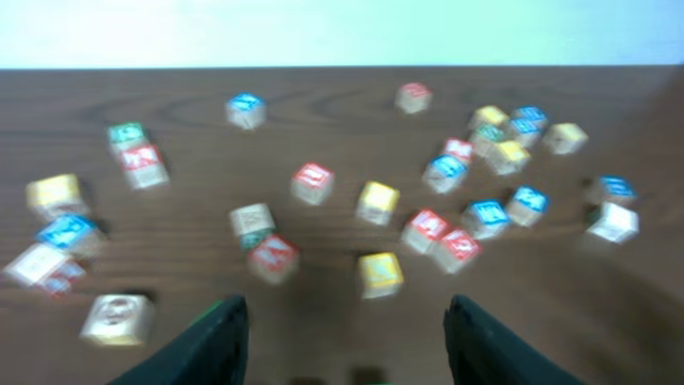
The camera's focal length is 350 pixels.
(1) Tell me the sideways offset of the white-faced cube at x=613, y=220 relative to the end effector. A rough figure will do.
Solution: Right: 12 inches
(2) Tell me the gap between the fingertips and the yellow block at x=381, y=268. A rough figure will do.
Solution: Roughly 9 inches
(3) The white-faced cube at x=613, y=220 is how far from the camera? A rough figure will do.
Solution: Roughly 15 inches
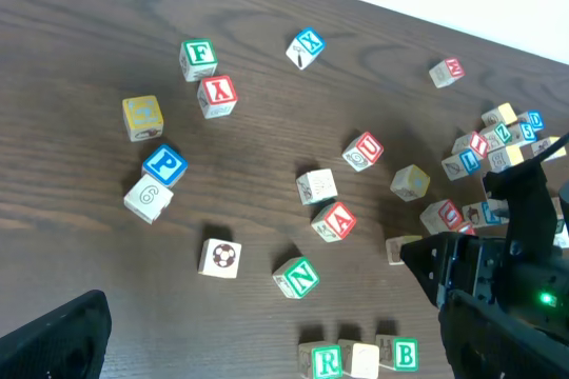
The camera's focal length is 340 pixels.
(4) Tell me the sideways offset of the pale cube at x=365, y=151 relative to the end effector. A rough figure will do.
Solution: Right: 4 inches
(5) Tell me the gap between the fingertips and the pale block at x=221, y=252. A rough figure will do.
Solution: Roughly 8 inches
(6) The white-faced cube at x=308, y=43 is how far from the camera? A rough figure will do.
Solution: Roughly 16 inches
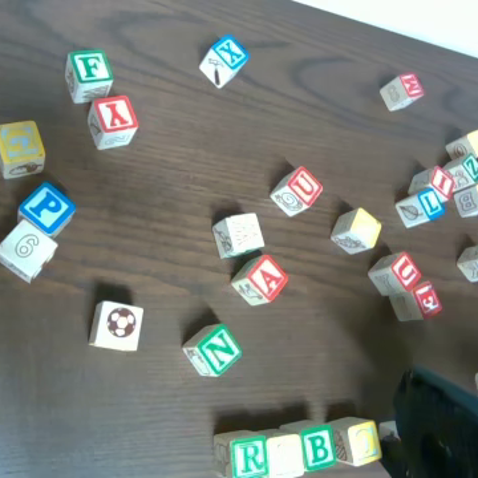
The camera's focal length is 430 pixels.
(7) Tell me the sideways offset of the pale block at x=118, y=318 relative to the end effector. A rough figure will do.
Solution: Left: 2 inches
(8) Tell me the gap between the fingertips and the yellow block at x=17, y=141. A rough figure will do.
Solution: Roughly 11 inches
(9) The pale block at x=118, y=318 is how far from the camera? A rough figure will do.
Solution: Roughly 12 inches
